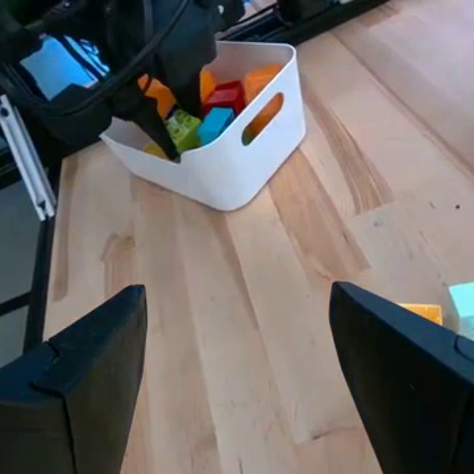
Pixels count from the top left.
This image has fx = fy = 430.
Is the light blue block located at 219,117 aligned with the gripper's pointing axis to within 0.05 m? yes
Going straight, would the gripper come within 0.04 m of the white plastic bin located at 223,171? yes
